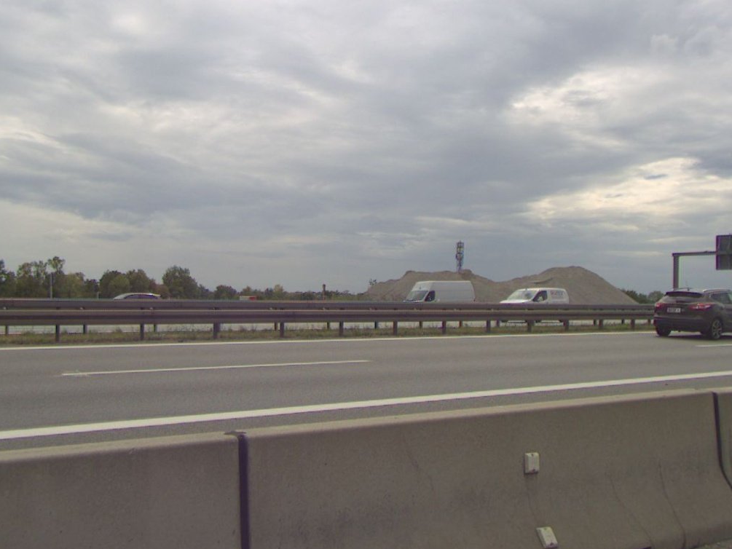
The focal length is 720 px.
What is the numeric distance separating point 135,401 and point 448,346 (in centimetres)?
971

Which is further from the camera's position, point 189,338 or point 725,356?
point 725,356

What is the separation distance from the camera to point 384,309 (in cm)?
2098

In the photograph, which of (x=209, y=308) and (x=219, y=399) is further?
(x=209, y=308)

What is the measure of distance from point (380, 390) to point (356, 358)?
12.0ft

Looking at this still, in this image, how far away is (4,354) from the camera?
11.4 m

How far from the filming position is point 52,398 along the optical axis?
25.2ft

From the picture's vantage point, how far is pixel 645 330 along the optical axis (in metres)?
25.0

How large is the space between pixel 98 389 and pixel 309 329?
1101cm

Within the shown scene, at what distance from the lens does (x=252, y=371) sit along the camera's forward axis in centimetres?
1081

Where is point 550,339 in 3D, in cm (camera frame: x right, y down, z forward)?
(463, 162, 1947)

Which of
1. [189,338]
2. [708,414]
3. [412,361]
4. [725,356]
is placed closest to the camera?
[708,414]

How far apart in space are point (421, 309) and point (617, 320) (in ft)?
20.0

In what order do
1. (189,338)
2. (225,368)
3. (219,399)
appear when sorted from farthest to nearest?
(189,338) > (225,368) > (219,399)

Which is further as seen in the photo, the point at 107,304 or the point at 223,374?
the point at 107,304

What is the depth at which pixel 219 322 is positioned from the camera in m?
20.4

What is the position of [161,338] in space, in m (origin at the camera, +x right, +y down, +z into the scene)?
(-4.52, 1.36, 15.38)

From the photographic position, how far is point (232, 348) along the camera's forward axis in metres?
13.8

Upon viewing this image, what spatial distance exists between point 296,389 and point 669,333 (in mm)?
16634

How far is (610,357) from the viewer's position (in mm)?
15560

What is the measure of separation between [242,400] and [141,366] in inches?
114

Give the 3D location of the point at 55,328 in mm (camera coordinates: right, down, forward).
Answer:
(-7877, 1325, 17292)

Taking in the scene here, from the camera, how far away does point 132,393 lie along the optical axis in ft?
27.8
